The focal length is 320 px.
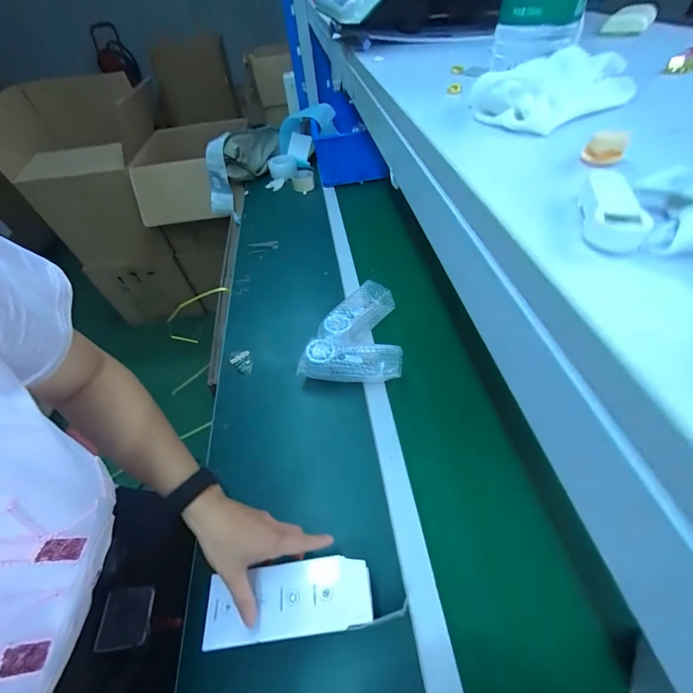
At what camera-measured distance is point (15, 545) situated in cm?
17.9

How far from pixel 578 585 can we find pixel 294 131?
144.7 centimetres

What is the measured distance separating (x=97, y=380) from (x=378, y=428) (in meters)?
0.418

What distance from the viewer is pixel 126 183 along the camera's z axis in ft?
4.178

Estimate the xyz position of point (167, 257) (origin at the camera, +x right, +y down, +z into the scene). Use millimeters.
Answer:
(-831, -414, 1498)

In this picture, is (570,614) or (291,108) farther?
(291,108)

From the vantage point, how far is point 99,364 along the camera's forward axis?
351 mm

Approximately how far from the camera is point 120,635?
329 millimetres

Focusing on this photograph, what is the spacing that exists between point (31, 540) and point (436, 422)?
546 mm

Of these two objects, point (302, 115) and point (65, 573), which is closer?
point (65, 573)

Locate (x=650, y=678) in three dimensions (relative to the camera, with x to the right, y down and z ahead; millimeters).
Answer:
(330, 360, 350)

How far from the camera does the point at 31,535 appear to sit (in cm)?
18.4

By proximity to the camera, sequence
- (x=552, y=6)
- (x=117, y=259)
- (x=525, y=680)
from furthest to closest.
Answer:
(x=117, y=259)
(x=525, y=680)
(x=552, y=6)

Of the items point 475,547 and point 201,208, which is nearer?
point 475,547

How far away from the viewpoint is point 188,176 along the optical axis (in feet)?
4.052

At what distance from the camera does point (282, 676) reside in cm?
43.7

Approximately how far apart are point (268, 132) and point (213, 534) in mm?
1319

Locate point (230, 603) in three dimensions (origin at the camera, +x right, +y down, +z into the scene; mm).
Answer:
(-139, 307, 385)

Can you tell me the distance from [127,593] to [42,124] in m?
1.785

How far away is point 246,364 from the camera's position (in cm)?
70.5

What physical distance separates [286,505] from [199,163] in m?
1.232

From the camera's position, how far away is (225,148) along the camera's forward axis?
112.1 centimetres

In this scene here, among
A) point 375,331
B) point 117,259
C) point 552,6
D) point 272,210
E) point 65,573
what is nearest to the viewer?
point 65,573
